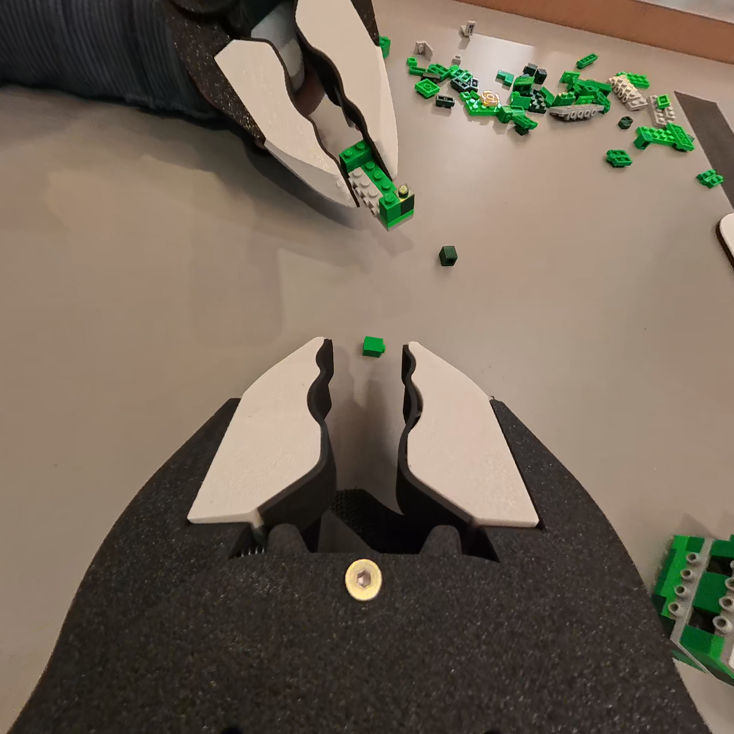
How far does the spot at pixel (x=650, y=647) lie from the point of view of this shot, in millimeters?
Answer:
It's 46 mm away.
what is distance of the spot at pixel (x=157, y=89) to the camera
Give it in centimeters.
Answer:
Somewhere near 20.4 cm.
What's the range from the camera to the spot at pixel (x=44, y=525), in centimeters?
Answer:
12.1 cm from the camera.
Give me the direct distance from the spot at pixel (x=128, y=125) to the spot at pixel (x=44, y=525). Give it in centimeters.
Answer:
~24.8 cm
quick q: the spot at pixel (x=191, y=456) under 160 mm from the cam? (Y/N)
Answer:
Y
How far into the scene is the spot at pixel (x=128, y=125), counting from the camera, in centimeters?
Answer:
Somewhere near 21.1 cm.
